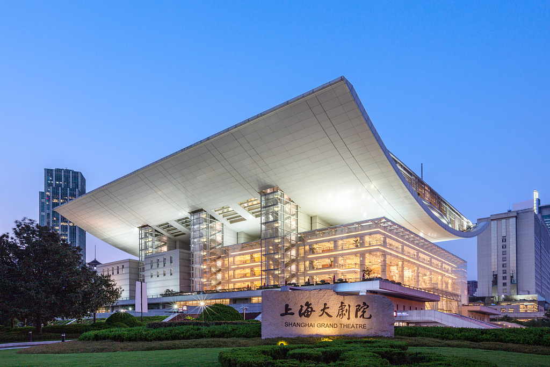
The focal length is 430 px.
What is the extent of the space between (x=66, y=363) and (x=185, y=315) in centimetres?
2298

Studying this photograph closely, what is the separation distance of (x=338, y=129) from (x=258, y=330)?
94.7ft

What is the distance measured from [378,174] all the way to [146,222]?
43.0 m

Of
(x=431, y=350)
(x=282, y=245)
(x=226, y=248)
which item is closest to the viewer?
(x=431, y=350)

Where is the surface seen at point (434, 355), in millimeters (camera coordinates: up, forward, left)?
(-4595, 11406, -4258)

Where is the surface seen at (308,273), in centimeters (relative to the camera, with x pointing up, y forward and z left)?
(-1282, 6116, -472)

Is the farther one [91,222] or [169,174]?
[91,222]

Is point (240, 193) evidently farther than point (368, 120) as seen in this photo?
Yes

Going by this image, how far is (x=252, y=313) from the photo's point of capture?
48.2 metres

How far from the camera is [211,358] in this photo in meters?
13.9

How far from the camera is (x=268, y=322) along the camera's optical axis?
61.9 ft

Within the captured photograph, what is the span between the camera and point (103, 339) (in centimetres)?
2323

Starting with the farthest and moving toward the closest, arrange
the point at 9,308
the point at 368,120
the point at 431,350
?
the point at 368,120
the point at 9,308
the point at 431,350

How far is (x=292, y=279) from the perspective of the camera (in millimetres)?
61188

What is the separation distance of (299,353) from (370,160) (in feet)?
127

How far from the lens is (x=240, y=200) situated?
206 feet

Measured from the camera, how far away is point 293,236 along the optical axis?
202ft

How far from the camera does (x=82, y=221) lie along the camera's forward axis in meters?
77.9

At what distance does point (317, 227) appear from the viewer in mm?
64562

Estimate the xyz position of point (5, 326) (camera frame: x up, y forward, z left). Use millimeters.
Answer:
(-14729, 44125, 27824)

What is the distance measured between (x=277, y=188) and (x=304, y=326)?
39.8 meters

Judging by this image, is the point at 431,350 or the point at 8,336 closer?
the point at 431,350

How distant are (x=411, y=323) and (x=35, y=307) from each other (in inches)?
1352
